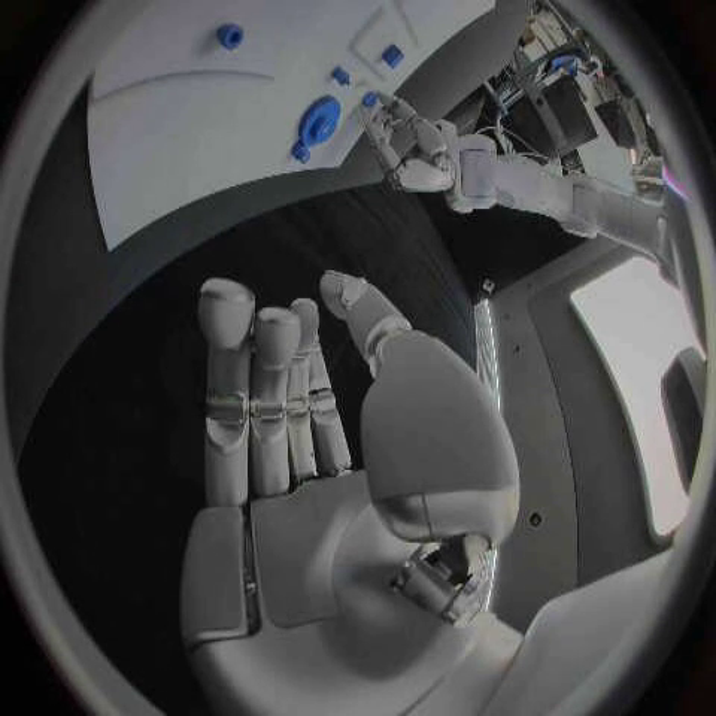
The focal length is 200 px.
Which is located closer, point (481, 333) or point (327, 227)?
point (327, 227)

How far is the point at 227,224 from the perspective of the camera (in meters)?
0.23

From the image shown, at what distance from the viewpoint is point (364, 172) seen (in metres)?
0.47

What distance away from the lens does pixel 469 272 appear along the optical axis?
8.081 ft

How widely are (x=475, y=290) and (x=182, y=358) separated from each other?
10.612ft

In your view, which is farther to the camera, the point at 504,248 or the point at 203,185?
the point at 504,248

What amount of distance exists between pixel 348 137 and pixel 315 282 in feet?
1.72

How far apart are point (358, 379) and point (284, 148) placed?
70.1cm

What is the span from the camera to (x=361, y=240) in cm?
112.2

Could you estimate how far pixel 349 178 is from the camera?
17.17 inches

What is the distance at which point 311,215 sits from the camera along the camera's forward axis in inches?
35.35

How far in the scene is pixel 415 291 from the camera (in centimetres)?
141.1

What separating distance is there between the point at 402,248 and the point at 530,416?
5.344 ft

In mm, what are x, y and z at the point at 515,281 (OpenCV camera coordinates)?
(2290, -865, 2206)

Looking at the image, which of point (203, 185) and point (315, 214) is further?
point (315, 214)

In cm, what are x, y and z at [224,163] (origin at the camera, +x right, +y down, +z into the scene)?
(-12.9, -15.7, 14.1)

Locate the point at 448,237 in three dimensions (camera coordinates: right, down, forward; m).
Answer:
(1.262, -1.270, 2.303)

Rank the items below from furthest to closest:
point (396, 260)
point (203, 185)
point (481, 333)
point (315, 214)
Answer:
point (481, 333) → point (396, 260) → point (315, 214) → point (203, 185)

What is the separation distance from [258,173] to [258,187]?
0.03 metres

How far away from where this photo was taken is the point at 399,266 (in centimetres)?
133.9

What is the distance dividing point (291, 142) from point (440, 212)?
8.551 ft

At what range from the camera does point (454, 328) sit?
178.3cm

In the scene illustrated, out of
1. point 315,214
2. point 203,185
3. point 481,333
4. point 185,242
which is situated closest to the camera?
point 203,185
